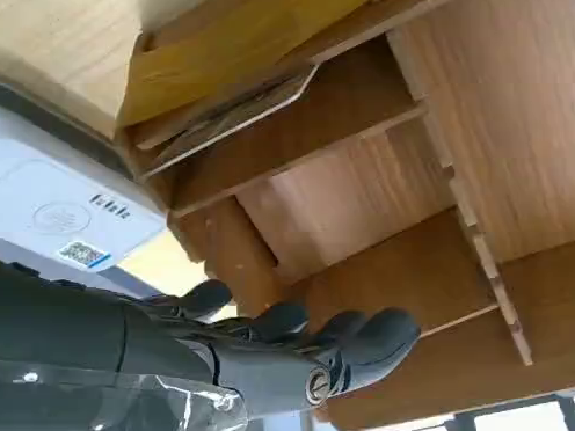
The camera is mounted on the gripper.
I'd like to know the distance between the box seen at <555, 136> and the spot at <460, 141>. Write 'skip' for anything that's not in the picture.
about 0.038 m

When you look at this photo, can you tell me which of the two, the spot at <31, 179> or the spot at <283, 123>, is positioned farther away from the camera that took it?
the spot at <31, 179>

